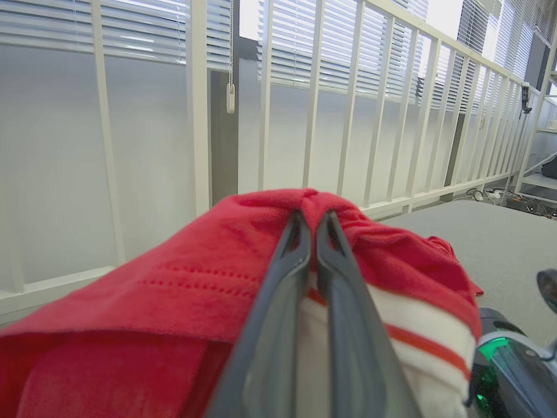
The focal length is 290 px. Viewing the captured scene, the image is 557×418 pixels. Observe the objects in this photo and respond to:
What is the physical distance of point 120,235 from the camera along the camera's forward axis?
2.283 feet

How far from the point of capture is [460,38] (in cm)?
166.0

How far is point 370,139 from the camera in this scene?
1.354m

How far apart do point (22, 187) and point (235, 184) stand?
1.898 feet

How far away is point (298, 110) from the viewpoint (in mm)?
1113

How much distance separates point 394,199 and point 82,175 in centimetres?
133.2

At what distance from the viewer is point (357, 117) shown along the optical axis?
1250 millimetres

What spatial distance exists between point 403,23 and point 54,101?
1342 mm

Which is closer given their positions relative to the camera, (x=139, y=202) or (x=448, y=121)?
(x=139, y=202)

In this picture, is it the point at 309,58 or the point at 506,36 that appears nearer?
the point at 309,58

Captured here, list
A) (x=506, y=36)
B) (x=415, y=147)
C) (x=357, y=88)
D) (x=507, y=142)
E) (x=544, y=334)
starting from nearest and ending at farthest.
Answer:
1. (x=544, y=334)
2. (x=357, y=88)
3. (x=415, y=147)
4. (x=506, y=36)
5. (x=507, y=142)

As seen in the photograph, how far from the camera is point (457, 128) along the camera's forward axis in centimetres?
183.0

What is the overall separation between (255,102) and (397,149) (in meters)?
0.806

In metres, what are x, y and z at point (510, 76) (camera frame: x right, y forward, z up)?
(1.976, 2.164, 1.132)

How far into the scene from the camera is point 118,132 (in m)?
0.837

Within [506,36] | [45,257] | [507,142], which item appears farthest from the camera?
[507,142]

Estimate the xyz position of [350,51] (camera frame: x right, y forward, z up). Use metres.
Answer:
(0.292, 1.099, 0.636)

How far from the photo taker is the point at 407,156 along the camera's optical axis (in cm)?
153.5

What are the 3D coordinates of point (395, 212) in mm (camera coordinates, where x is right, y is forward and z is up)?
(611, 1435, -17)

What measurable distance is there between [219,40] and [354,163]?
2.641 feet

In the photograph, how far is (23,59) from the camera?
2.195ft

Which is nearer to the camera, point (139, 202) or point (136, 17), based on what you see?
point (136, 17)

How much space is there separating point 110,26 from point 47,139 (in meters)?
0.327
